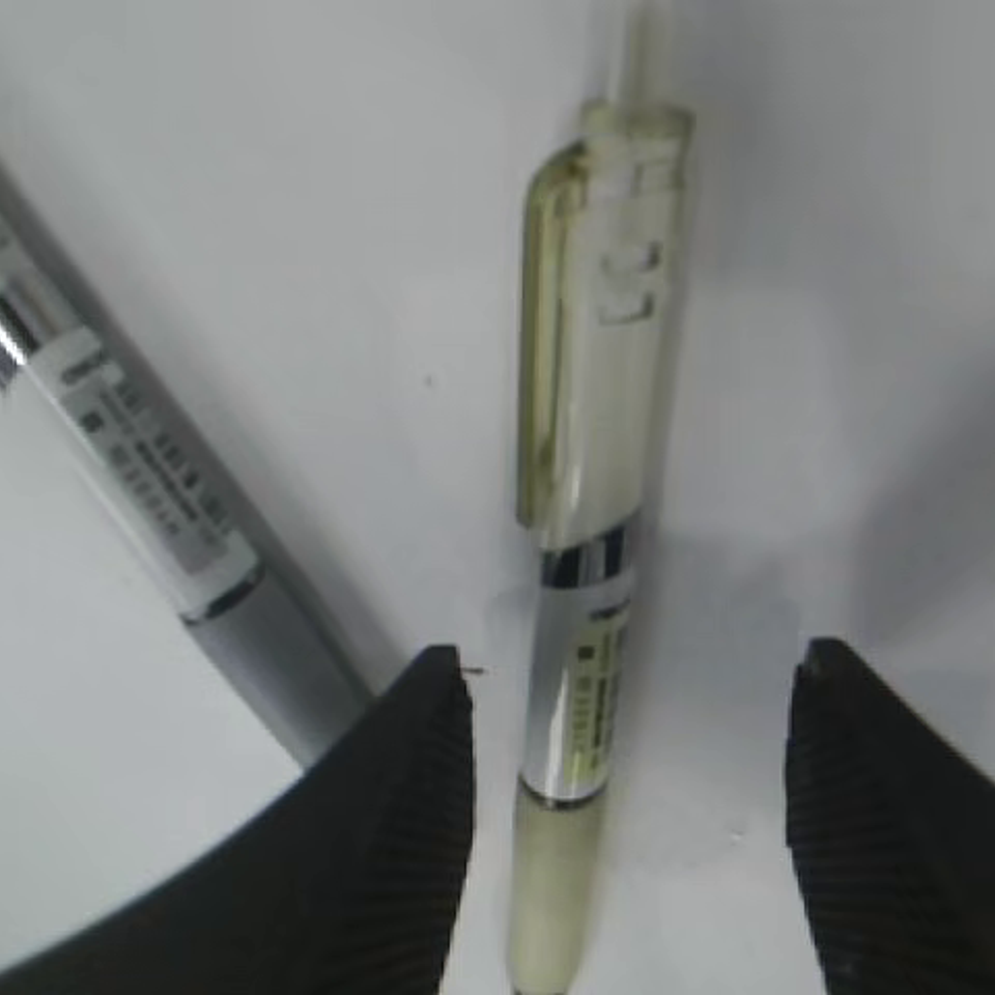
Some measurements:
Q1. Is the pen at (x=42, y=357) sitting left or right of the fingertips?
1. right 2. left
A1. 2

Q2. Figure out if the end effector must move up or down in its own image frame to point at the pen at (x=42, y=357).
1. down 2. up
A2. 2

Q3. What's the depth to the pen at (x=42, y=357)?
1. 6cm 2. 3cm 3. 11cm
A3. 3

